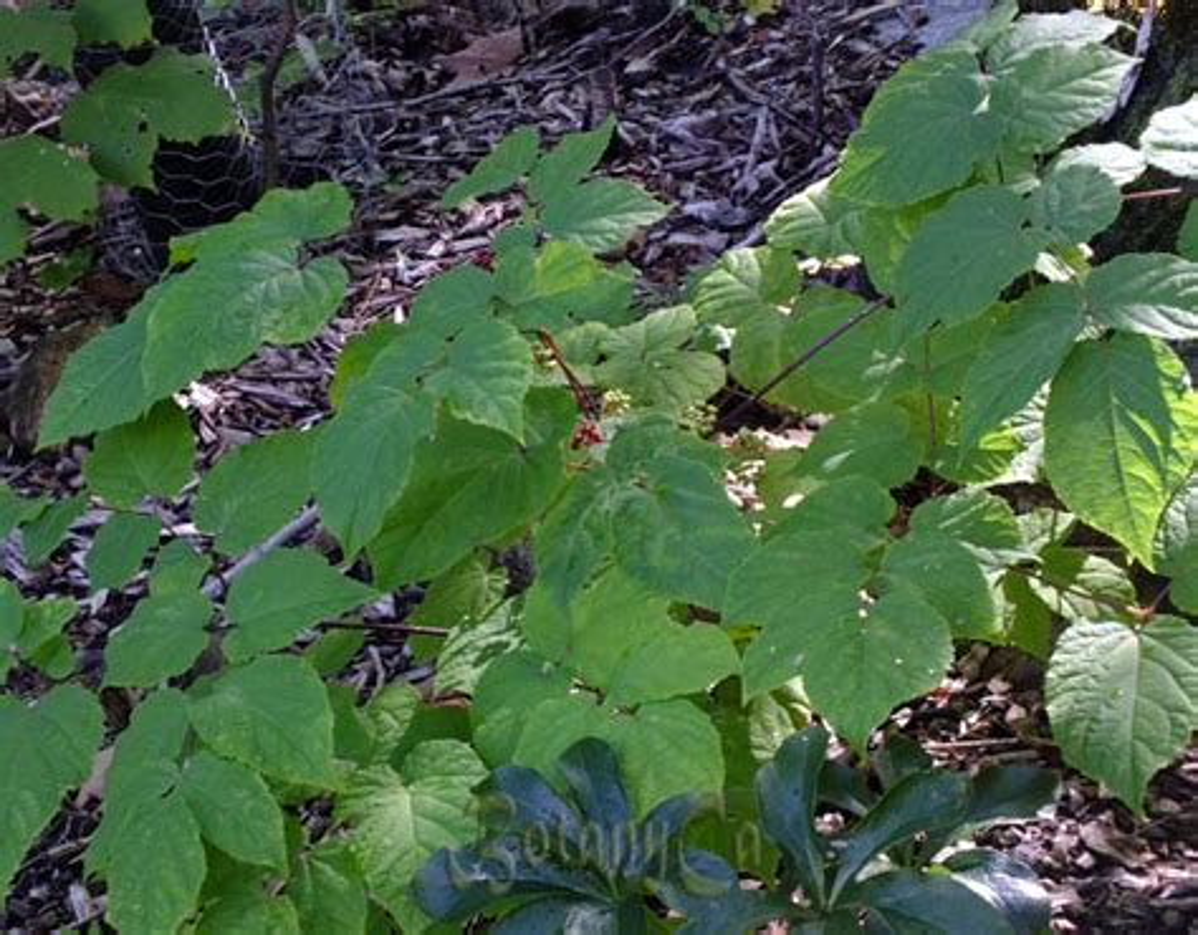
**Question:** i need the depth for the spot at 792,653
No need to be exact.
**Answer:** The spot at 792,653 sits about 151 centimetres away.

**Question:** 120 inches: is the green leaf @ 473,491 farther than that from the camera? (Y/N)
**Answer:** N.

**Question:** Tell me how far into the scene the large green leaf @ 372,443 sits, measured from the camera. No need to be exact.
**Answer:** It's roughly 154 centimetres from the lens.

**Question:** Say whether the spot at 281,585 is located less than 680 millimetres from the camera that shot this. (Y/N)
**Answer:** N.

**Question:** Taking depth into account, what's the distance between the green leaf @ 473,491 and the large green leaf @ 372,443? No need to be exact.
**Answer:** I get 17 centimetres.

